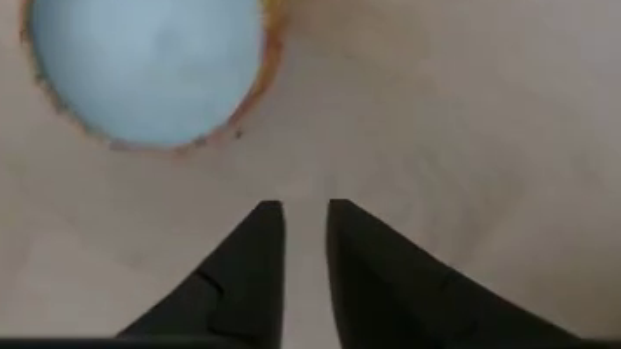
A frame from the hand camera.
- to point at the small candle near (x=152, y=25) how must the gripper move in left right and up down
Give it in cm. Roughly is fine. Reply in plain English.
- That's 3 centimetres to the left and 3 centimetres up.
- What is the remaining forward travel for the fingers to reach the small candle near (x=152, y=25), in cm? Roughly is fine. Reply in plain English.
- Approx. 4 centimetres.
